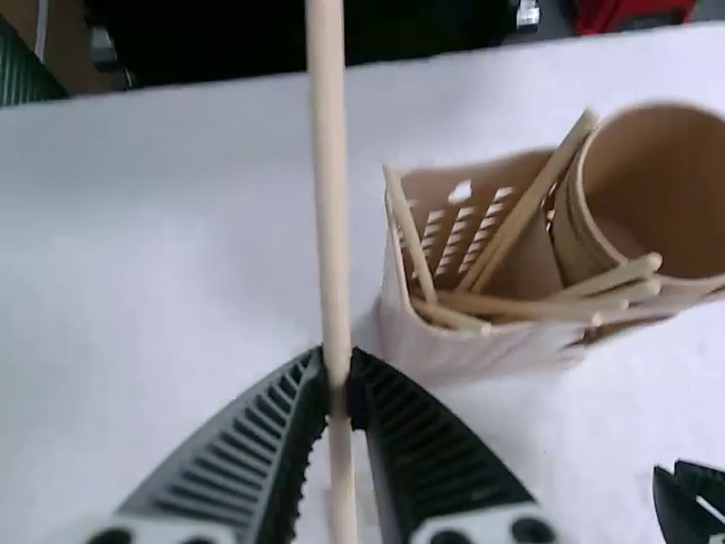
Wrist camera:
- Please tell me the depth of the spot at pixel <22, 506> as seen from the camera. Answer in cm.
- 31.6 cm
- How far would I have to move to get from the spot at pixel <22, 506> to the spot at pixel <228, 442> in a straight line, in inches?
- 12.2 in
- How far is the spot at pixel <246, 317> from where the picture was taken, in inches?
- 14.2 in
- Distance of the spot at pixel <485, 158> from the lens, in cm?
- 41.2 cm
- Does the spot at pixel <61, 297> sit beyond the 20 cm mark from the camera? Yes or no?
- Yes
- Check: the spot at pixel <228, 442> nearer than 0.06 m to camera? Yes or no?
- No
